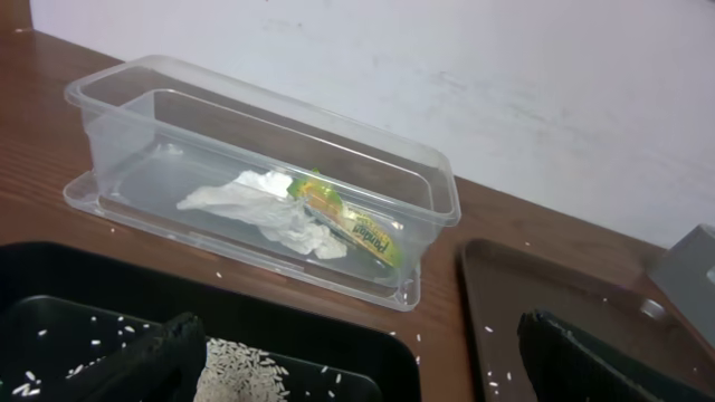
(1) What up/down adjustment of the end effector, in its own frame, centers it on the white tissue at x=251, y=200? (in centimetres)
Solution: 6 centimetres down
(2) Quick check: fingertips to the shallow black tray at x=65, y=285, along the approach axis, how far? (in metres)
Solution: 0.12 metres
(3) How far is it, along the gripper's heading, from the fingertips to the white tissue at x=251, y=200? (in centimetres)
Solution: 20 centimetres
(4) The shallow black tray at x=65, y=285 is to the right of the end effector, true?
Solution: no
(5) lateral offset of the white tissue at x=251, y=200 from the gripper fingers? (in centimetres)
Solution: 9 centimetres left
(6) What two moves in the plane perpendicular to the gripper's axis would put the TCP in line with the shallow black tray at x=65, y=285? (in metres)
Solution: 0.19 metres left / 0.08 metres down
